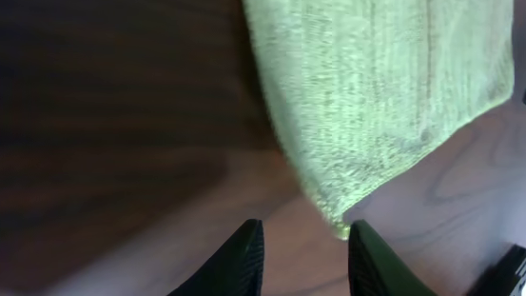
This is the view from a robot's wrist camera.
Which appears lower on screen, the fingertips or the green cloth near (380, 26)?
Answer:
the fingertips
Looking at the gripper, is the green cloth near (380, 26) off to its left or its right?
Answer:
right
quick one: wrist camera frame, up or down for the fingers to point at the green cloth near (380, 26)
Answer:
up
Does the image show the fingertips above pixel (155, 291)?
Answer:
yes
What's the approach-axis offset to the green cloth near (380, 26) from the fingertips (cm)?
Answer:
9.7 cm
